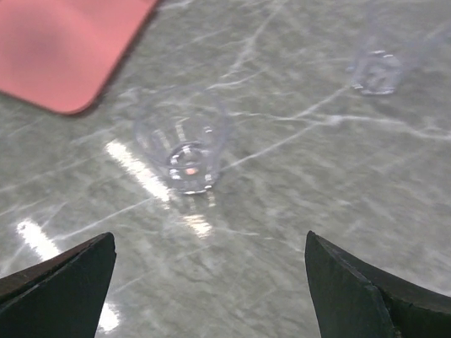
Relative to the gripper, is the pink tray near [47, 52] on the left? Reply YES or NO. YES
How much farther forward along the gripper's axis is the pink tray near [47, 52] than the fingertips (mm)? 342 mm forward.
